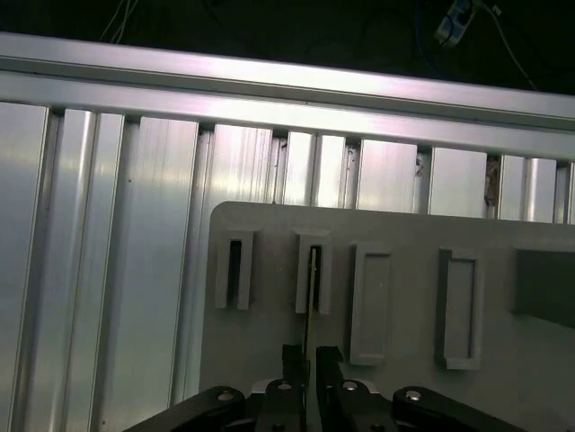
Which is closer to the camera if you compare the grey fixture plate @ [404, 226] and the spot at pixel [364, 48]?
The grey fixture plate @ [404, 226].
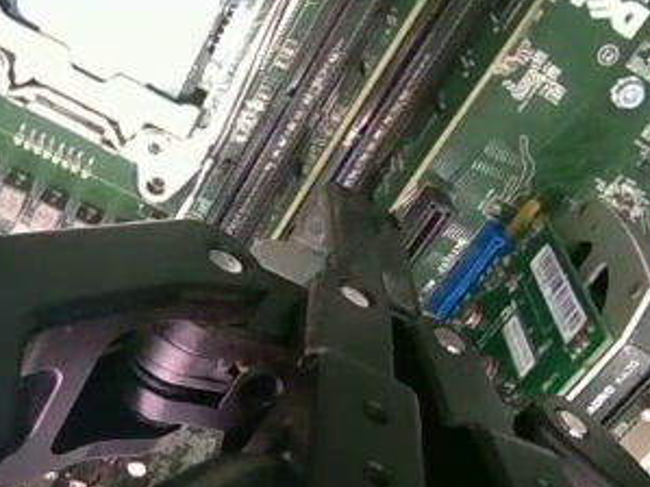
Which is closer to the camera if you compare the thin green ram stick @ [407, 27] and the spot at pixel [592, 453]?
The spot at pixel [592, 453].
